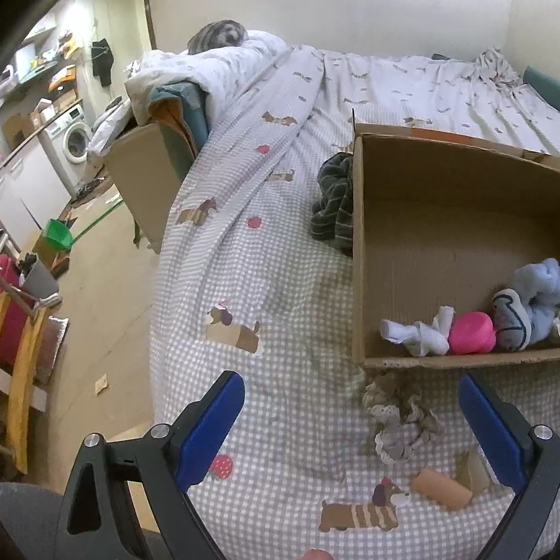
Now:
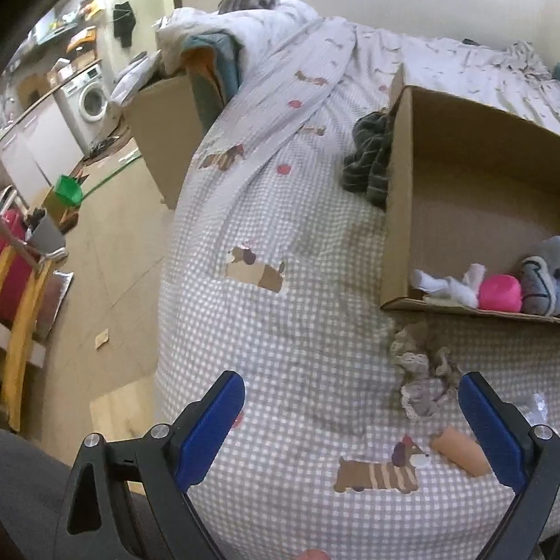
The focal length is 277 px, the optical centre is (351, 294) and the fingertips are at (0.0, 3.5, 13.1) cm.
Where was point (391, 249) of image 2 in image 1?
[355, 303]
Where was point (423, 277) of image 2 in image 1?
[390, 326]
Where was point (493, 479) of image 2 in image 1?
[475, 511]
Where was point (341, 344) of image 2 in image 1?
[315, 400]
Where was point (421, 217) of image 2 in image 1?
[389, 264]
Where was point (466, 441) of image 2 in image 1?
[443, 479]
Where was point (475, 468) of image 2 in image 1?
[455, 502]
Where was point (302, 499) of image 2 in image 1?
[291, 539]
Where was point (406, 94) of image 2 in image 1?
[358, 143]
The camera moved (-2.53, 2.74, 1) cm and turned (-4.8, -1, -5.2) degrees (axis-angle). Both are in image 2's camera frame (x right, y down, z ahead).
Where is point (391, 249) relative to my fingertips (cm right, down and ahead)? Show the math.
Match in image 1: (355, 303)
Lens distortion: small
With the camera's turn undone = (355, 303) rotated by (4.8, 1, 5.2) degrees = (360, 280)
Parallax in x = 360 - 391 = -31 px
Pixels from centre = 360 - 351 = 9 px
Depth = (focal length * move right - pixels from centre * move ahead) / parallax = (277 * (-2.53) - 9 * 1) / (-31) = (-700.81 - 9) / (-31) = -709.81 / (-31) = 22.9 cm
Right of the camera = (x - centre x) * depth / focal length = (391 - 351) * 22.9 / 277 = 3.3 cm
Down from the camera = (y - centre y) * depth / focal length = (249 - 294) * 22.9 / 277 = -3.7 cm
Offset = (right, down, depth) - fingertips = (3.3, -3.7, 22.9) - (0.0, 3.5, 13.1) = (3.3, -7.2, 9.8) cm
Is that point where the fingertips would close? no
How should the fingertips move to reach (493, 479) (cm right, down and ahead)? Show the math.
Match in image 1: (475, 511)
Lens distortion: too large to triangulate
Estimated depth ≈ 16.8 cm
Right of the camera ≈ 11.8 cm
Down from the camera ≈ 15.3 cm
Offset = (right, down, depth) - fingertips = (11.8, 15.3, 16.8) - (0.0, 3.5, 13.1) = (11.8, 11.8, 3.7) cm
Is that point where the fingertips would close? no
